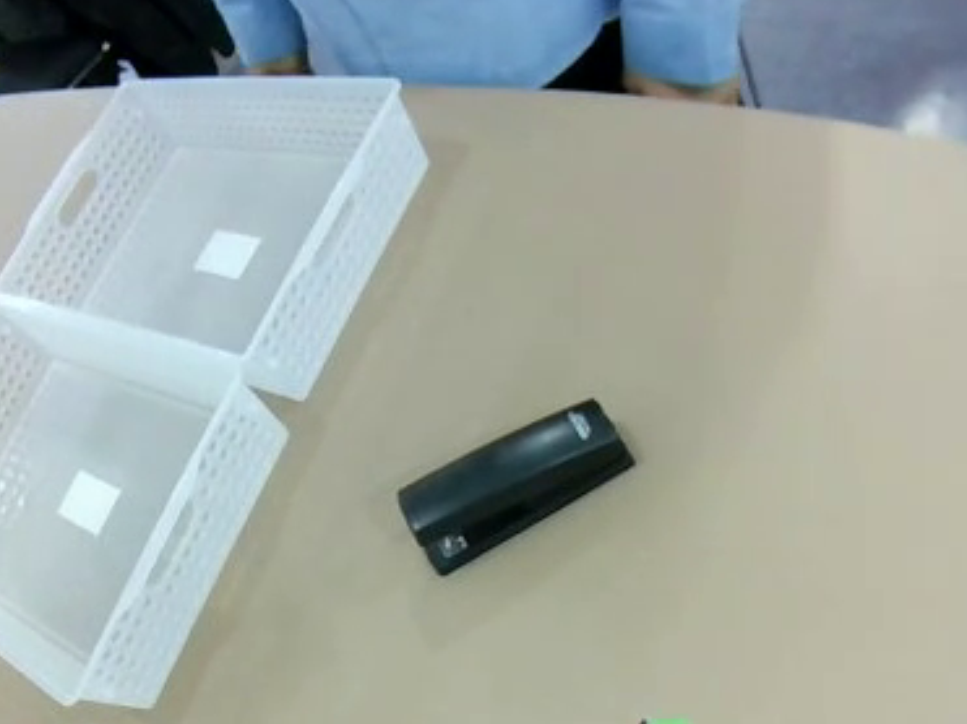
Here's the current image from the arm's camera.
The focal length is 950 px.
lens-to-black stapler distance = 457 millimetres
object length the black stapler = 112 millimetres
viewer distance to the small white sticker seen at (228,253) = 681 millimetres
